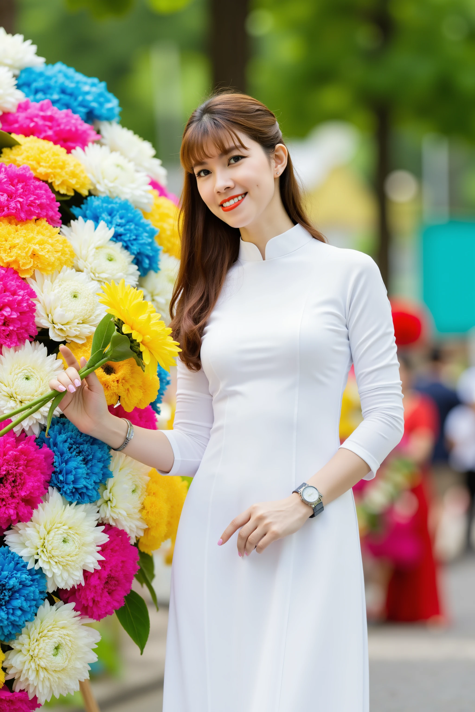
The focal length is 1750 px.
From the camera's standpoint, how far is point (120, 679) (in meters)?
9.34

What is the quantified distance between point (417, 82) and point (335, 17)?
1340mm

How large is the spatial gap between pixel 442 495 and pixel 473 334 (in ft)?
38.6

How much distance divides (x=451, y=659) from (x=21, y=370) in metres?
7.04

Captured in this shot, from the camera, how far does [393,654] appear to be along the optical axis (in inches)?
435

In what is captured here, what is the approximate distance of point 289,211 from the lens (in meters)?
4.80

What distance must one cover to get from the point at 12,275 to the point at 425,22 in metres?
18.5

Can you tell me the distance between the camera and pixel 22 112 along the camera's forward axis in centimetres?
496

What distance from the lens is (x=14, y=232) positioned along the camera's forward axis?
4.30 m

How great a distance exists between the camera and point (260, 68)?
2427cm

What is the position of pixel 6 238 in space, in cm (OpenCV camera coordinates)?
(-56, -29, 426)

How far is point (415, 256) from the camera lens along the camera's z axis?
29.2m

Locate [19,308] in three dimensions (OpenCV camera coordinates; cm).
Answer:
(-51, -11, 412)

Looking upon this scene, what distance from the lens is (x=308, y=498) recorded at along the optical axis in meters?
4.05

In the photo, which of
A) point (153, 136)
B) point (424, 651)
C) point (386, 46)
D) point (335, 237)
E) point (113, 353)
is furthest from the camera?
point (335, 237)

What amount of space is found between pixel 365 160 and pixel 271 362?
74.9 metres

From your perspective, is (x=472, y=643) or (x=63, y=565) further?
(x=472, y=643)

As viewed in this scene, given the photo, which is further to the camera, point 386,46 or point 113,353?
point 386,46

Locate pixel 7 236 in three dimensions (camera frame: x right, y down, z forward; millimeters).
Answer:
(-558, -291, 4258)

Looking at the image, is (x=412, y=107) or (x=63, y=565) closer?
(x=63, y=565)

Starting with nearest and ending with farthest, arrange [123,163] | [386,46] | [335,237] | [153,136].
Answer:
[123,163]
[386,46]
[153,136]
[335,237]

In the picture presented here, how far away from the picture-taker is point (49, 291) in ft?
13.9

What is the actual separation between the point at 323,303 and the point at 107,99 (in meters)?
1.43
